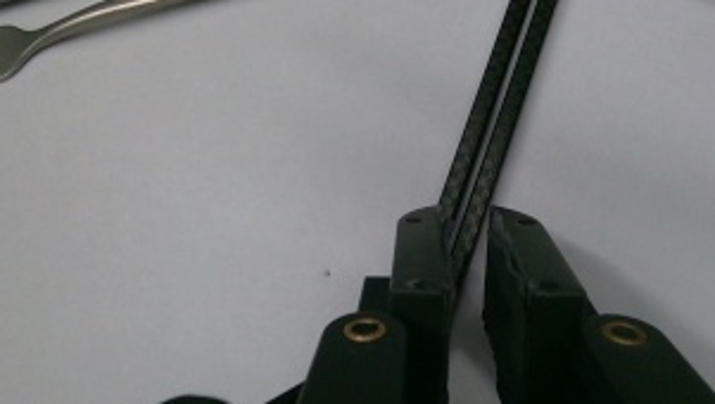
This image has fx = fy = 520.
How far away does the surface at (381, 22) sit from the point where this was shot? about 5.9 inches
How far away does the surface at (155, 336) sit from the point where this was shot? about 4.9 inches
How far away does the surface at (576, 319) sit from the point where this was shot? about 2.6 inches
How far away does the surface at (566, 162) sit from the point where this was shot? about 4.8 inches
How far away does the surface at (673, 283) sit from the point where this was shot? about 4.1 inches
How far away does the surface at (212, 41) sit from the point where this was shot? about 6.3 inches
